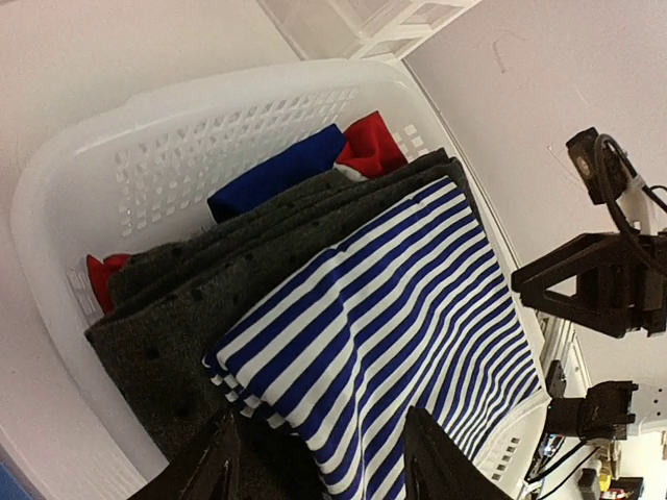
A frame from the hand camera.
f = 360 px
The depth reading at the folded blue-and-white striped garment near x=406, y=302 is 16.8 cm.
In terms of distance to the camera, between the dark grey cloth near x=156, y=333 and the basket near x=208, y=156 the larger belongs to the basket.
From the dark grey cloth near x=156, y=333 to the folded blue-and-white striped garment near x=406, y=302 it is 11.5 cm.
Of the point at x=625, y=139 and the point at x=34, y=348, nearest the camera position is the point at x=34, y=348.
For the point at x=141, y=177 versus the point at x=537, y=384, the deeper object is the point at x=537, y=384.
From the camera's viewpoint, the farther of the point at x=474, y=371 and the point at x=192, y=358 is the point at x=474, y=371.
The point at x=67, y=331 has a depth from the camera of 9.6 cm.
